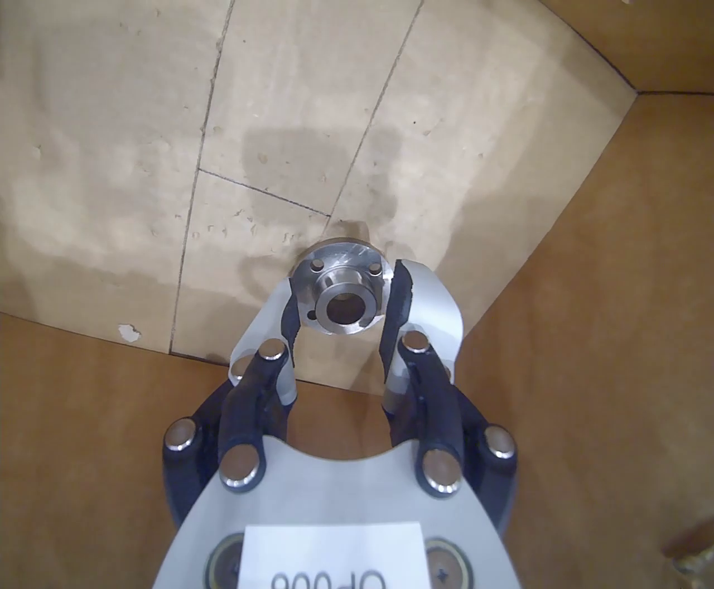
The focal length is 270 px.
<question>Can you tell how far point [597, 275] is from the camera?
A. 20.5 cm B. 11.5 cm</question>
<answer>B</answer>
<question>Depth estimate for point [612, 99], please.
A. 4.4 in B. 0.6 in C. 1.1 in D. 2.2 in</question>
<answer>A</answer>
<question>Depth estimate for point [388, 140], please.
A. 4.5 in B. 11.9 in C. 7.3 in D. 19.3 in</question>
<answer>A</answer>
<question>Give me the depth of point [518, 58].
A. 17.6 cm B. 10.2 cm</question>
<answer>B</answer>
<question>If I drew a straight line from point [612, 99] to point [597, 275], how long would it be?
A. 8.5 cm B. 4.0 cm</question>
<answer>A</answer>
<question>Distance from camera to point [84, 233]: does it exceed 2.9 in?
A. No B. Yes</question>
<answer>B</answer>
